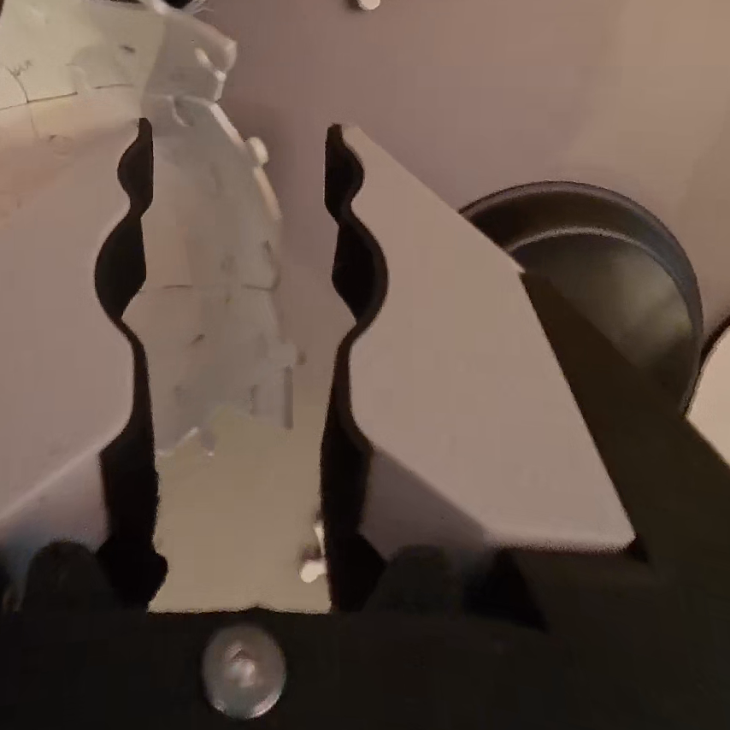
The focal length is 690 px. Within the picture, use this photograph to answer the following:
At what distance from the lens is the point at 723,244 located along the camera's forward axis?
20.8 centimetres

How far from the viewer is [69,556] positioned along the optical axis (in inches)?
2.43

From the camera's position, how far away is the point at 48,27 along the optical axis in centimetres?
12.7

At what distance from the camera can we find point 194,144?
132 millimetres

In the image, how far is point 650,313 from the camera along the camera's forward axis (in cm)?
19.5

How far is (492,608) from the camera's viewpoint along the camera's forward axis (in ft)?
0.247

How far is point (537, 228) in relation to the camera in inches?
7.10

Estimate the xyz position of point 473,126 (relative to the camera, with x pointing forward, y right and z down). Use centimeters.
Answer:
(17.6, 2.7, -6.3)

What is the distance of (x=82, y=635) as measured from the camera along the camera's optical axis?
0.055 m

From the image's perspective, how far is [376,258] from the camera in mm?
98
